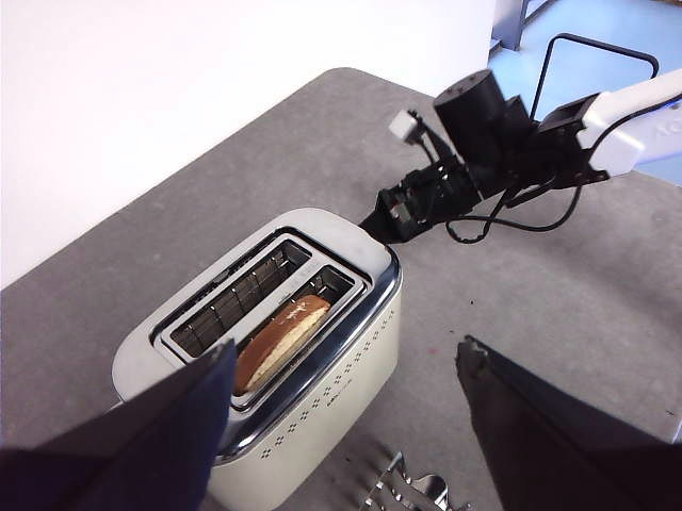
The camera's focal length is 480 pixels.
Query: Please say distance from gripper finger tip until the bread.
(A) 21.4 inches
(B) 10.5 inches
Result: (B) 10.5 inches
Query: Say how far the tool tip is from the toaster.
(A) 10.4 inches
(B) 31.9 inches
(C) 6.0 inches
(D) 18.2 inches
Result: (A) 10.4 inches
